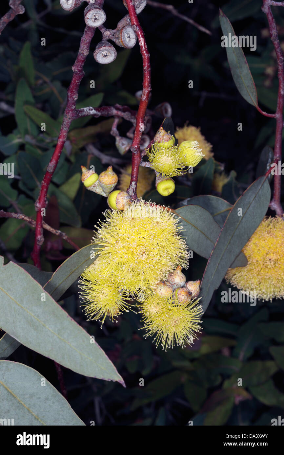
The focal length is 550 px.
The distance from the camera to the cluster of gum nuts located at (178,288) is 34.7 cm.
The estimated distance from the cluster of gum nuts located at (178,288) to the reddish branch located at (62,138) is 12.3 cm.
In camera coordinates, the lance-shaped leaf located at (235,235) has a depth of 35.8 cm.
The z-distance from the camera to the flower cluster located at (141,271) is 33.2 cm.
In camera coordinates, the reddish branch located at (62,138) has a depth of 36.1 cm.
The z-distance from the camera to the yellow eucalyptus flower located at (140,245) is 33.8 cm.
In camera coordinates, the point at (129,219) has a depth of 33.5 cm.
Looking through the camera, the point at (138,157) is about 33.6 cm away.
